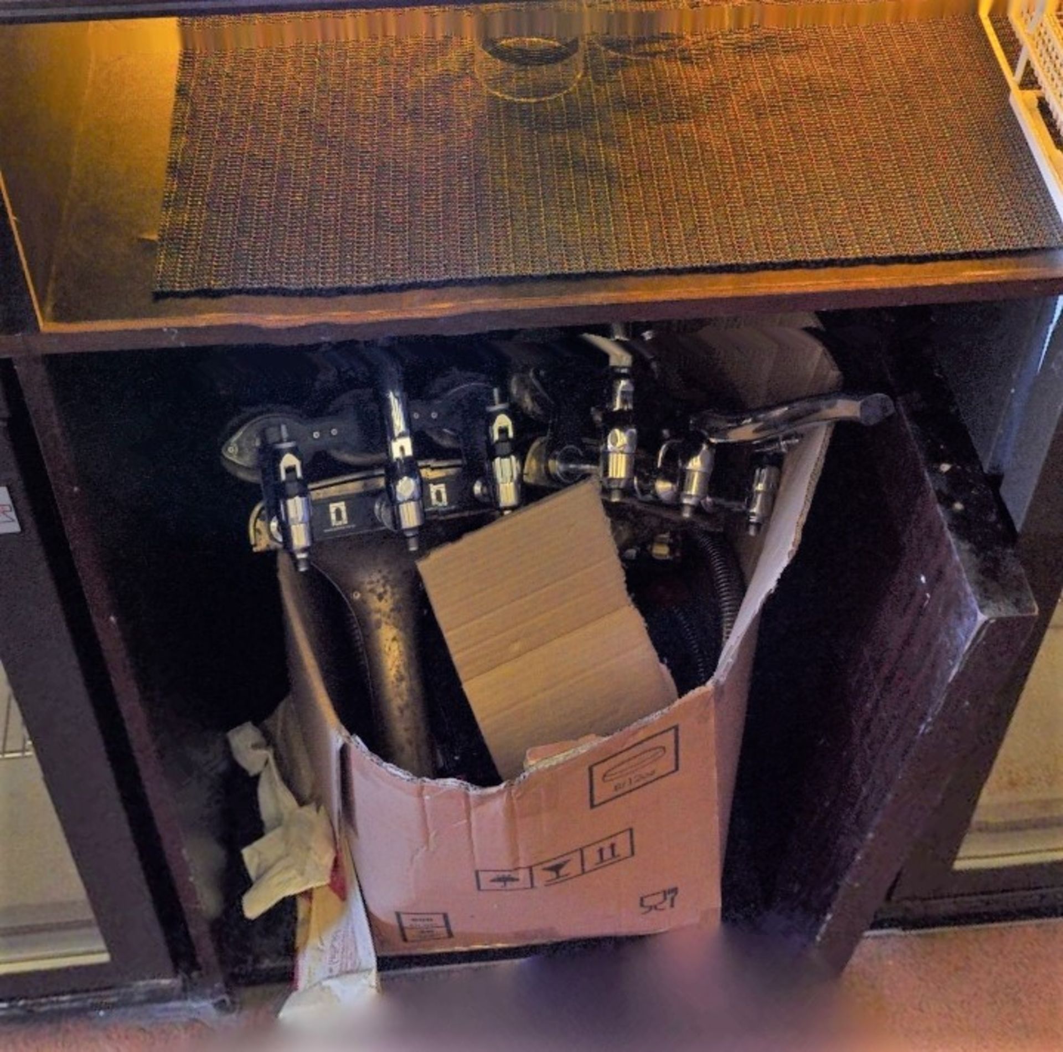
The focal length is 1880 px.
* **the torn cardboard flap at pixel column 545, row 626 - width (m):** 0.164
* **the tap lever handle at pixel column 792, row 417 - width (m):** 0.025
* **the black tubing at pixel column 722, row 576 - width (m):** 0.027
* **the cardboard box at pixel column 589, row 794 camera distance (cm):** 159.2
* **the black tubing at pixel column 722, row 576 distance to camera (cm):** 172.1
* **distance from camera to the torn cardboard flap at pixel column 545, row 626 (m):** 1.642
